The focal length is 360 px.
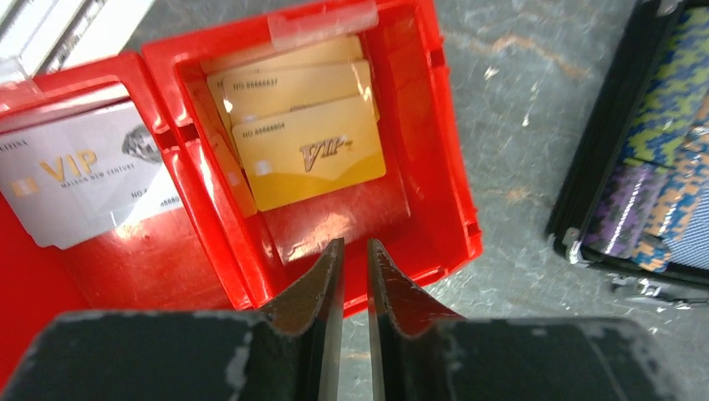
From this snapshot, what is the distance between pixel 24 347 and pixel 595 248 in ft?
1.17

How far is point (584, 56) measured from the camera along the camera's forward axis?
10.45 inches

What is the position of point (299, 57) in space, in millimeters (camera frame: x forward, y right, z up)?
(206, -35, 83)

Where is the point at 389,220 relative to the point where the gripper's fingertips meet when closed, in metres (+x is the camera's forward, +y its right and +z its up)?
(0.113, 0.023, 0.005)

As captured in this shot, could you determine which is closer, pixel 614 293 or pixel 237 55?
pixel 237 55

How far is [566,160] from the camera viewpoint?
0.29 meters

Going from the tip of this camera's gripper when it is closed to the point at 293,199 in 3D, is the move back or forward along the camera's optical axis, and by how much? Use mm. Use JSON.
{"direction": "forward", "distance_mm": 79}

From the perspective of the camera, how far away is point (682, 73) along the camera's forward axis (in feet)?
0.79

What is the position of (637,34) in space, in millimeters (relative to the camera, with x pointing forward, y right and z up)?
(258, 199, 121)

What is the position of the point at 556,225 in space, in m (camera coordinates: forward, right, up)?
(0.288, 0.156, -0.019)

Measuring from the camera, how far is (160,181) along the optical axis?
20.8 centimetres

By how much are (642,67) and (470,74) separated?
0.12m

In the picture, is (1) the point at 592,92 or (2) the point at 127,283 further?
(1) the point at 592,92

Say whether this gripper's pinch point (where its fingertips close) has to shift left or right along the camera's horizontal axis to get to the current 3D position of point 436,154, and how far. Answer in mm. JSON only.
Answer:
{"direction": "right", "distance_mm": 41}

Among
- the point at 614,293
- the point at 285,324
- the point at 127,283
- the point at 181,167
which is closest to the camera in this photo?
the point at 285,324

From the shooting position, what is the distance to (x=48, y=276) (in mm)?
205

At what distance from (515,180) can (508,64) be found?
0.283 ft

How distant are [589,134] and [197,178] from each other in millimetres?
279

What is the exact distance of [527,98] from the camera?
0.866 feet

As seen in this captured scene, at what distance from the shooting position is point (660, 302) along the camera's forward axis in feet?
1.16

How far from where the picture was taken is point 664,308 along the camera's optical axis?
1.201ft

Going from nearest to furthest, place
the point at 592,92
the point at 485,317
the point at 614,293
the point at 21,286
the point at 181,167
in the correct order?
the point at 181,167, the point at 21,286, the point at 592,92, the point at 485,317, the point at 614,293

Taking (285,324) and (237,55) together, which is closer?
(285,324)

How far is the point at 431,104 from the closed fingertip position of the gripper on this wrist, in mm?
77

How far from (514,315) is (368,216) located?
0.559ft

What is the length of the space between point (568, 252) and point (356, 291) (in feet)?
0.54

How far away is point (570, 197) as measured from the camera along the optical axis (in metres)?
0.28
